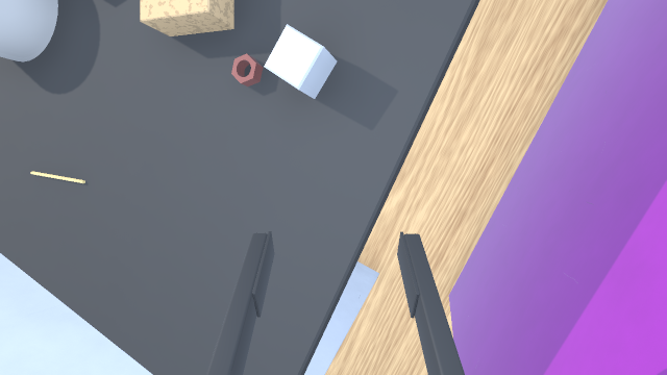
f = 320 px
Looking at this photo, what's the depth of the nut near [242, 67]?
0.245 m.
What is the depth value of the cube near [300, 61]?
0.202 m.
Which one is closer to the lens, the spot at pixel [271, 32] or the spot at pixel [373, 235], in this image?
The spot at pixel [271, 32].
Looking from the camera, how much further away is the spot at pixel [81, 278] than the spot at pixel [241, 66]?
0.073 m.
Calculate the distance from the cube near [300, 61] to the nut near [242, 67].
0.067 m.
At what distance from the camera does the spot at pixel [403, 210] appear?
0.869 m.
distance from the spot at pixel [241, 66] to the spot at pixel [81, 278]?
0.267 m.
